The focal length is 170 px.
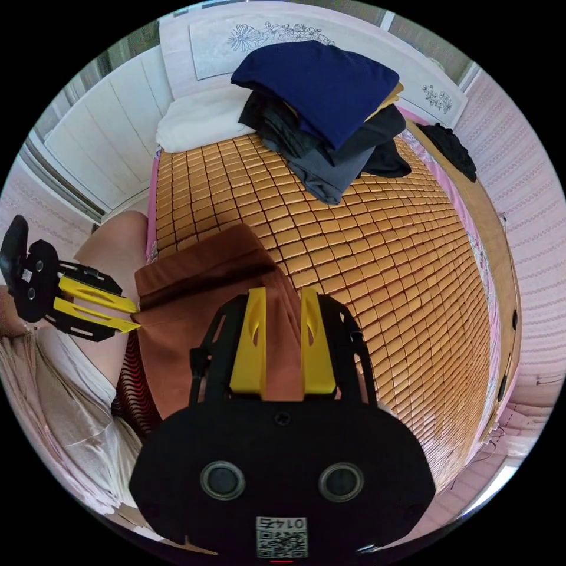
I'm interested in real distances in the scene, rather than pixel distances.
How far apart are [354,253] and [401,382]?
289 millimetres

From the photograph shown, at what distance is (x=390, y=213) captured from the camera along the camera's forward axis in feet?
1.022

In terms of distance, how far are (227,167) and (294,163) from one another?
14.8 centimetres

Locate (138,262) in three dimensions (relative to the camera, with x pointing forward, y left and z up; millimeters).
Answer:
(278, 314, 57)

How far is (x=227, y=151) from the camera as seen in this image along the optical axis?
1.018ft

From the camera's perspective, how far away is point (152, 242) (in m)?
0.275

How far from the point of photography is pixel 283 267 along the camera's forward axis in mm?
270

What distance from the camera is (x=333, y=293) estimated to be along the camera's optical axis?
272mm

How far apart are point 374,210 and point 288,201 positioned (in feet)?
0.630

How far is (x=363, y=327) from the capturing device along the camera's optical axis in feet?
0.880

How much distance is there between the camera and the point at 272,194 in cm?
29.2

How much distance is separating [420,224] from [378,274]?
223mm

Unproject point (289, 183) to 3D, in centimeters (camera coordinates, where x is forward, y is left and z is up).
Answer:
(30.1, -1.4, 21.7)

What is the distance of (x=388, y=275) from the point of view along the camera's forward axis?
288 mm

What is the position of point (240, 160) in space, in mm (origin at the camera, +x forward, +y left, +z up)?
(305, 95, 292)

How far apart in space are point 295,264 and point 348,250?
0.105m

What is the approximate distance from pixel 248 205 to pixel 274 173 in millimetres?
100

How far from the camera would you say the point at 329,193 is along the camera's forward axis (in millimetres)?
288
